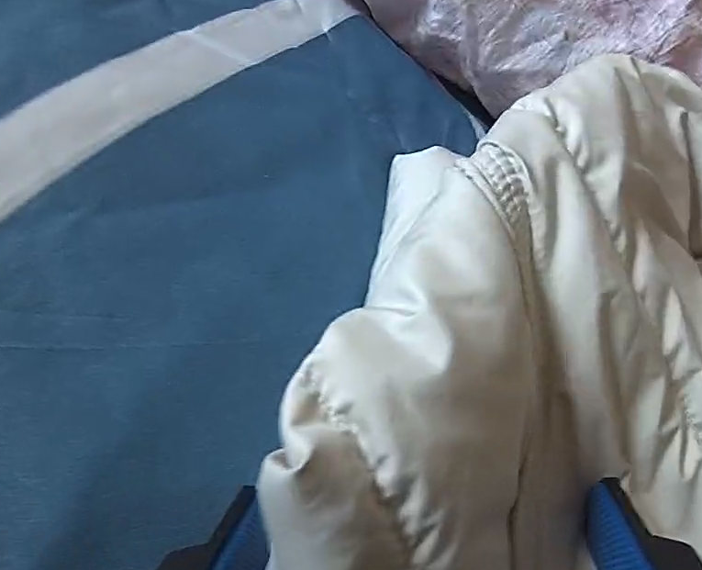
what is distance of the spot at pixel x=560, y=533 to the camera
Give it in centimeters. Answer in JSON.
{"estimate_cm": 10.2}
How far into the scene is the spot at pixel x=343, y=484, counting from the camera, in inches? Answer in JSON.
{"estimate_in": 3.1}
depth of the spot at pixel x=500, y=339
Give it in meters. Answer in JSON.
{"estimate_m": 0.096}
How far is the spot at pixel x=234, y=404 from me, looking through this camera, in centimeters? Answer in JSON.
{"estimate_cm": 14.3}
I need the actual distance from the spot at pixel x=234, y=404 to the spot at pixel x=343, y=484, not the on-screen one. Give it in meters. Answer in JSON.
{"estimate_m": 0.069}
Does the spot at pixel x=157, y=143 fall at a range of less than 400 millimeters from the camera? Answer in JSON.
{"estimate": true}
